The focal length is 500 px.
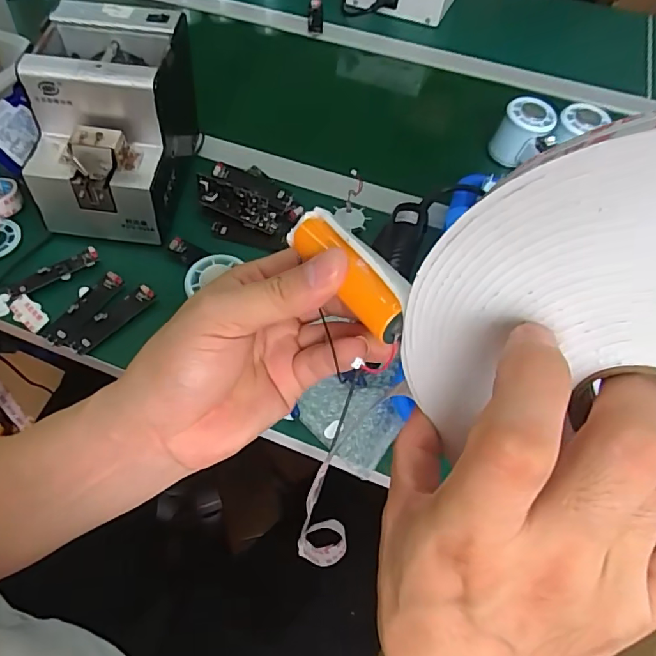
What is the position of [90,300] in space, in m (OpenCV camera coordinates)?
(-0.231, -0.025, 0.461)

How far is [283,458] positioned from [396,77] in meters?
0.725

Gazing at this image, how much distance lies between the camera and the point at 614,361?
16.3 cm

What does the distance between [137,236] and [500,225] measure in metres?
0.427

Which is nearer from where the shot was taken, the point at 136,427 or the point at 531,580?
the point at 531,580

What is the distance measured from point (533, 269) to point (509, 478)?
0.064m

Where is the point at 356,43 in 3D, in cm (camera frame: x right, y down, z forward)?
(3.8, -43.7, 82.2)

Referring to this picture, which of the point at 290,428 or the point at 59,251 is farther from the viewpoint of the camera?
the point at 59,251

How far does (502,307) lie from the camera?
176 mm

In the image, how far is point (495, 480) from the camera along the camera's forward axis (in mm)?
143

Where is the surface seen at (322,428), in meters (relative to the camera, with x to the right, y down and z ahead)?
(-0.006, 0.086, 0.413)

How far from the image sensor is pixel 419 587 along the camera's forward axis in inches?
7.01

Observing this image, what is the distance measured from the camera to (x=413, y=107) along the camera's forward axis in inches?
37.76

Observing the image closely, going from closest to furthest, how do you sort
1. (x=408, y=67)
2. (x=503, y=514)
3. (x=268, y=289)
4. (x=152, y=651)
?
(x=503, y=514)
(x=268, y=289)
(x=152, y=651)
(x=408, y=67)

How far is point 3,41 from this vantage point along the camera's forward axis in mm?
560

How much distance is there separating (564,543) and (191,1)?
3.197 feet

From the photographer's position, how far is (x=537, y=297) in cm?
16.8

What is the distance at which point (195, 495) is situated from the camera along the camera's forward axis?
96.0cm

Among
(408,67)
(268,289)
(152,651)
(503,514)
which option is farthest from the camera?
(408,67)

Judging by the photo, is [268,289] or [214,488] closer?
[268,289]

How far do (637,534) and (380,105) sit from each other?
0.952m

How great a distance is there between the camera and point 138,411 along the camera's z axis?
227 millimetres

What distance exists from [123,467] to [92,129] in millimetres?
346
